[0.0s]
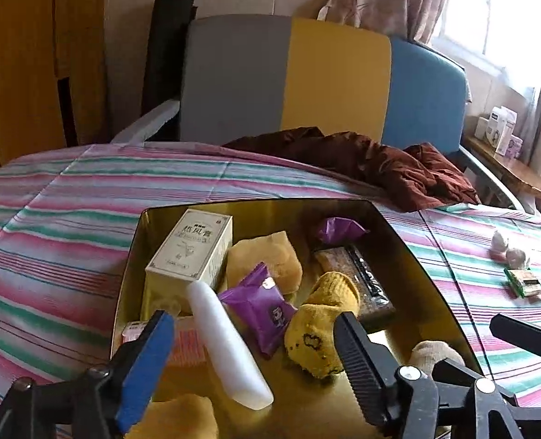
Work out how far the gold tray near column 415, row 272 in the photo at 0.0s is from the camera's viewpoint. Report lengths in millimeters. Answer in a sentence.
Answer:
The depth of the gold tray near column 415, row 272 in the photo at 0.0s is 259 mm.
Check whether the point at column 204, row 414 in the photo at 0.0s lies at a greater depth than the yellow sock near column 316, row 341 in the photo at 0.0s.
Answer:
No.
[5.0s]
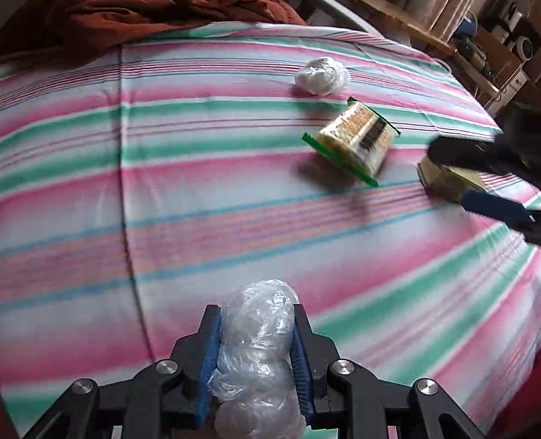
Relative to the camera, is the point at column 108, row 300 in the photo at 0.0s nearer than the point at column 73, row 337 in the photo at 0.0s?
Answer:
No.
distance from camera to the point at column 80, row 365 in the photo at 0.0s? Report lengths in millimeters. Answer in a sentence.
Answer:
Seen from the camera, the point at column 80, row 365 in the photo at 0.0s lies at a depth of 180 mm.
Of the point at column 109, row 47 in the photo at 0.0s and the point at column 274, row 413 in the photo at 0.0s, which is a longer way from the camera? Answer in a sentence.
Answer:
Comparing the point at column 109, row 47 in the photo at 0.0s with the point at column 274, row 413 in the photo at 0.0s, the object at greater depth is the point at column 109, row 47 in the photo at 0.0s.
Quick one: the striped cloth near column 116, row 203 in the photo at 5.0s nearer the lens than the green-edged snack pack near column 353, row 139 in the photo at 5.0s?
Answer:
Yes.
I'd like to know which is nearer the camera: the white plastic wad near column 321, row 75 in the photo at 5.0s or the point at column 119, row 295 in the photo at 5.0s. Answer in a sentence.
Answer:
For the white plastic wad near column 321, row 75 in the photo at 5.0s versus the point at column 119, row 295 in the photo at 5.0s, closer to the camera is the point at column 119, row 295 in the photo at 5.0s.
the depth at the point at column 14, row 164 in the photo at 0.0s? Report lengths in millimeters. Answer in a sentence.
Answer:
The point at column 14, row 164 in the photo at 0.0s appears at a camera distance of 480 mm.
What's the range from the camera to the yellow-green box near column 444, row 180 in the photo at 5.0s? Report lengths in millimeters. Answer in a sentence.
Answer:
The distance from the camera to the yellow-green box near column 444, row 180 in the photo at 5.0s is 226 mm.
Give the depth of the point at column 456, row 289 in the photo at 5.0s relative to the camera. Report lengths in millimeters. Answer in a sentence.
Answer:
Seen from the camera, the point at column 456, row 289 in the photo at 5.0s lies at a depth of 184 mm.
